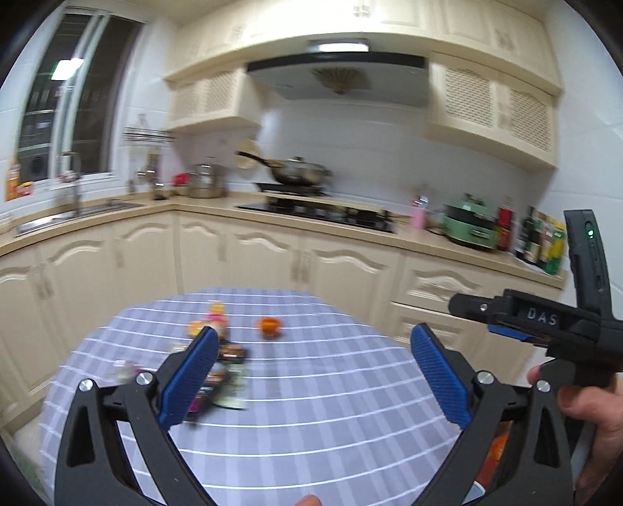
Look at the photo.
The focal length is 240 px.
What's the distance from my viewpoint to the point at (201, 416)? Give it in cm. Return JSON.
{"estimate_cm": 20.4}
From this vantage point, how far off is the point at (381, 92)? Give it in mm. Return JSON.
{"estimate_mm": 1089}
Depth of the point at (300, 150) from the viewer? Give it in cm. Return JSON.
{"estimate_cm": 144.1}
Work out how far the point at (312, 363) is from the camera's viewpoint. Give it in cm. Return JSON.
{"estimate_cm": 32.1}
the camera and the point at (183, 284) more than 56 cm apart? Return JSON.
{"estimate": true}
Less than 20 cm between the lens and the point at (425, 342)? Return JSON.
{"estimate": true}
